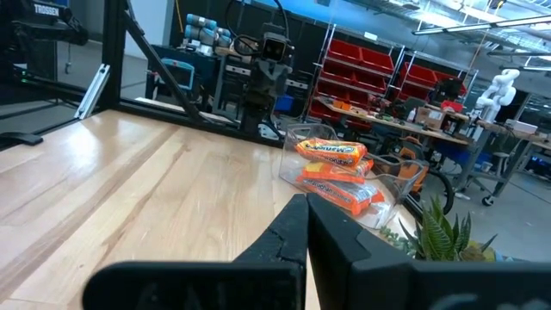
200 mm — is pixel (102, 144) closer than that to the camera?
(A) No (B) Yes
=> (A)
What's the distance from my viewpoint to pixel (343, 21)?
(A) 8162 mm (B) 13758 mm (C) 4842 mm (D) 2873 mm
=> (C)
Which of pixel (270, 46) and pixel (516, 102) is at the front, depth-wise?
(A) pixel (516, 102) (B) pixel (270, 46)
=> (B)
